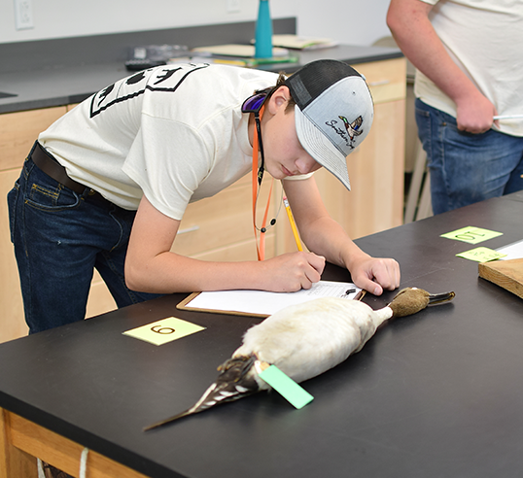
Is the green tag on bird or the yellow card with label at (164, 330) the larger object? the yellow card with label
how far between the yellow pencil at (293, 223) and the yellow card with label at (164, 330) around 1.7 feet
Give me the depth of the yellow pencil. around 7.3 feet
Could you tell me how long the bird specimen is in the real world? around 1.7 feet
